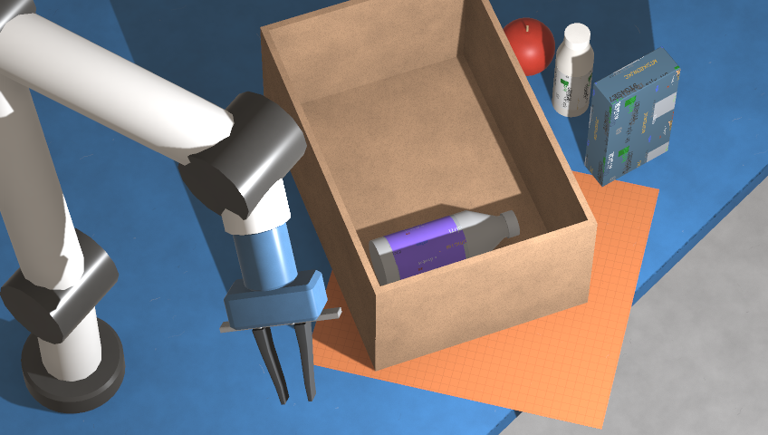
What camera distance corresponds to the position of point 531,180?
11.122 ft

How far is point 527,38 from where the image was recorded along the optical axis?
346.1 centimetres

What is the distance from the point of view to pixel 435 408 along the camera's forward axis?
326.7 cm

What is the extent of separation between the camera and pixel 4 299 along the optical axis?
3.126 metres

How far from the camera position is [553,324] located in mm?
3325

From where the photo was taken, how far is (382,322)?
3203 mm

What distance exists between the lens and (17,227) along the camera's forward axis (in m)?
2.996

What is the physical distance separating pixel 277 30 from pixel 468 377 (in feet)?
1.491

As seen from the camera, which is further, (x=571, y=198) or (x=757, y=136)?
(x=757, y=136)

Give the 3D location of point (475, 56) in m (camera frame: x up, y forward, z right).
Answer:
(0.192, 3.469, 0.109)

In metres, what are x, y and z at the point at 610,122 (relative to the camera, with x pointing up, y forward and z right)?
(0.108, 3.310, 0.258)

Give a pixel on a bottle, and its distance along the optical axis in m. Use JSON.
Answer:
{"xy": [573, 72], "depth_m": 3.399}

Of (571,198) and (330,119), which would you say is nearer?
(571,198)

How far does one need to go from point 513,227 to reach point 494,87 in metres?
0.186

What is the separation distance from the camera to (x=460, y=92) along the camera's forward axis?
349.2 cm

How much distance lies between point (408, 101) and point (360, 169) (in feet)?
0.372

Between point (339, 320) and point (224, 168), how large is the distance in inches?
21.67
